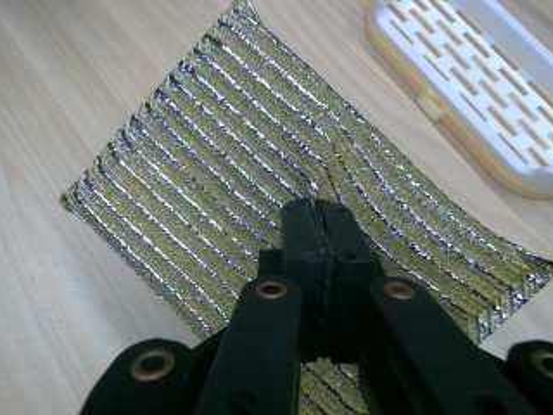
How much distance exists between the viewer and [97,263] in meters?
0.183

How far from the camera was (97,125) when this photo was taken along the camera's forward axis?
0.209 meters

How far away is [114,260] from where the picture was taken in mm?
184

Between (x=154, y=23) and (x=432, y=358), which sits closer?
(x=432, y=358)

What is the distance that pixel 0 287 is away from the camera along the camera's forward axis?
0.176 m

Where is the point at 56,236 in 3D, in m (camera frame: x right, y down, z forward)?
(-0.109, 0.014, 0.186)

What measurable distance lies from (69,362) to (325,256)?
0.475 feet

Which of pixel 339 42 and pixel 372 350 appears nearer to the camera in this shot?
pixel 372 350

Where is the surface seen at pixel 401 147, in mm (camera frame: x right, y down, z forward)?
(72, -34, 215)

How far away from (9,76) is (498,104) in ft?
0.939

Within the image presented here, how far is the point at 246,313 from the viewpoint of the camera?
66 mm

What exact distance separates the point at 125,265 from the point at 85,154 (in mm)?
67

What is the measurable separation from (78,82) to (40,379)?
15.9 centimetres

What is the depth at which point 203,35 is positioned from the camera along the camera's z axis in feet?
0.768

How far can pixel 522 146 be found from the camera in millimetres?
209

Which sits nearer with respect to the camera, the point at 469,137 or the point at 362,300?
the point at 362,300

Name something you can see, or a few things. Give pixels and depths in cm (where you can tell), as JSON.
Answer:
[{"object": "white slotted rack", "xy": [491, 95], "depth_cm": 22.1}, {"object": "gold-and-silver striped scouring cloth", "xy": [234, 130]}]

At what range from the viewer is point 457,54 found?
23.1 cm
